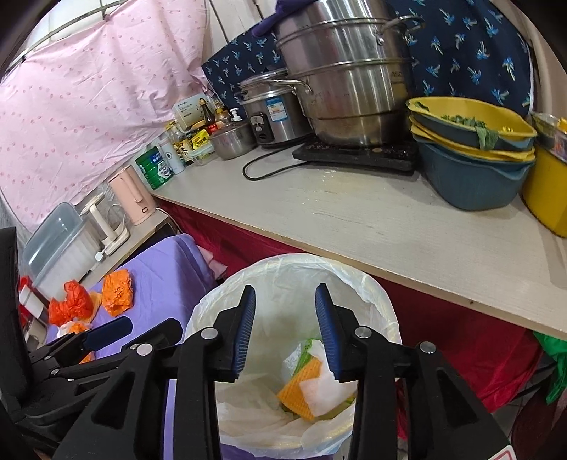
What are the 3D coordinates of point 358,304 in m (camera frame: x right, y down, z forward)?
(0.096, 0.087, 0.265)

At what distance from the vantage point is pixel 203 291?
0.468 m

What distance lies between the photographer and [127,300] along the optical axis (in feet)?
1.204

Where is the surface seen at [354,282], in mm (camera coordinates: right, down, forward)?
(83, 53, 251)

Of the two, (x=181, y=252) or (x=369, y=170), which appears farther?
(x=181, y=252)

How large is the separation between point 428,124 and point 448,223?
142mm

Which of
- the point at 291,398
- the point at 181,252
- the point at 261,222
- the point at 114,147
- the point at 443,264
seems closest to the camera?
the point at 443,264

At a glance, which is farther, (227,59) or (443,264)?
(227,59)

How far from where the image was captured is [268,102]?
0.565 metres

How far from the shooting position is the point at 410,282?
0.215 meters

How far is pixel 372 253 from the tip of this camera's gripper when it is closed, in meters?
0.169

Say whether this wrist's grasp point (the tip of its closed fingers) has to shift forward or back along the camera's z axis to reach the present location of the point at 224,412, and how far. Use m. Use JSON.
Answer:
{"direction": "forward", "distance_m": 0.039}

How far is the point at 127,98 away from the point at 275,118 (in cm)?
81.7

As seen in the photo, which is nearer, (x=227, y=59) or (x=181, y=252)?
(x=181, y=252)

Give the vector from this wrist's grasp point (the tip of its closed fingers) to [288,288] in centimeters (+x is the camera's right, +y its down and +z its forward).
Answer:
(0.4, 4.2, 20.4)

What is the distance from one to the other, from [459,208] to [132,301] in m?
0.647

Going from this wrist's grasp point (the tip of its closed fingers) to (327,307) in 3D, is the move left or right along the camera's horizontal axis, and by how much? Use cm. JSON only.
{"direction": "right", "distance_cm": 1.9}

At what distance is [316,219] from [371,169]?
7.18 inches

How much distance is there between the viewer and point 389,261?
0.789ft

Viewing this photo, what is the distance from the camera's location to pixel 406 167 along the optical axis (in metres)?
0.329

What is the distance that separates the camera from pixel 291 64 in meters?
0.351

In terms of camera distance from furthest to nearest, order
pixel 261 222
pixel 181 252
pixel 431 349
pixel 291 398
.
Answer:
pixel 181 252, pixel 261 222, pixel 291 398, pixel 431 349

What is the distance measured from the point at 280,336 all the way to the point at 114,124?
112.5 cm

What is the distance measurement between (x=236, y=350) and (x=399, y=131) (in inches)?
18.17

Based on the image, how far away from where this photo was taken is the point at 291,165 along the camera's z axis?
542 mm

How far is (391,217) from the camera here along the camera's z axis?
0.294m

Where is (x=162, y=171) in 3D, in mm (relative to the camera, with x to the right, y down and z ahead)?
(-576, -314, 884)
